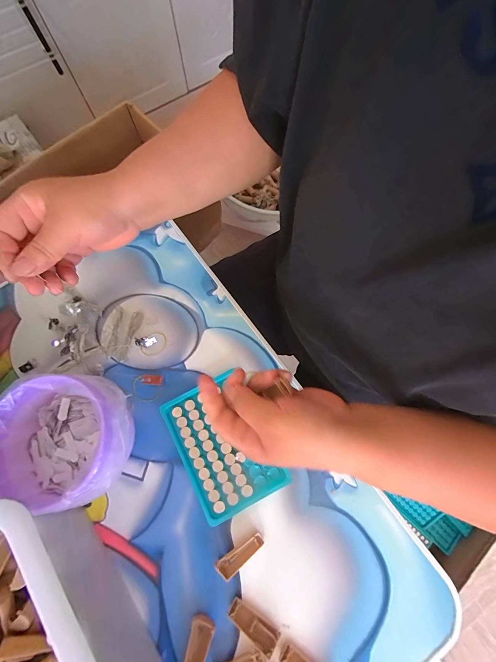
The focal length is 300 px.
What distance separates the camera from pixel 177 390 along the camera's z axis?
345mm

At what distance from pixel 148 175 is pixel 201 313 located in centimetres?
15.7

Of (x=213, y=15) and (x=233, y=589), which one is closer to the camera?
(x=233, y=589)

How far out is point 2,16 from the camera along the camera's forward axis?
0.623 meters

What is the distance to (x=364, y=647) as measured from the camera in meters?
0.273

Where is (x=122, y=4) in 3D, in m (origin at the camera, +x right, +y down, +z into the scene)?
(-0.308, -0.797, 0.731)

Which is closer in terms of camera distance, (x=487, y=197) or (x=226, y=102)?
(x=487, y=197)

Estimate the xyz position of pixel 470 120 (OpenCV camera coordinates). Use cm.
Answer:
(11.5, -10.9, 15.5)

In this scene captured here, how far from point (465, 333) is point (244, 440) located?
17.0 cm

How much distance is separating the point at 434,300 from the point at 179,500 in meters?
0.300

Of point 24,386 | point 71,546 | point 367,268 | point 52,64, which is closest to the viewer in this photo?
point 367,268

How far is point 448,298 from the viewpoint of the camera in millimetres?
184

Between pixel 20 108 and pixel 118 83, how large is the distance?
0.271 m

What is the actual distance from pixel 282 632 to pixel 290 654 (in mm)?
17

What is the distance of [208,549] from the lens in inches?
11.67

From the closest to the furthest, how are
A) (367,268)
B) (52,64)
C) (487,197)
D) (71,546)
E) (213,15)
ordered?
(487,197), (367,268), (71,546), (52,64), (213,15)

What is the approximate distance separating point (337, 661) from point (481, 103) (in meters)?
0.432

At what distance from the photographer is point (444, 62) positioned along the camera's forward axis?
15.2 cm

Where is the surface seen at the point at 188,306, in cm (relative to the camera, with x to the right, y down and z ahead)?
(-7.4, -3.1, 36.9)

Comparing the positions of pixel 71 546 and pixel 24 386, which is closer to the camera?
pixel 24 386

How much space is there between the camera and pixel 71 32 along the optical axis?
0.712 metres

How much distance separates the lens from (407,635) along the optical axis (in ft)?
0.910

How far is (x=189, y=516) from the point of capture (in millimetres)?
307
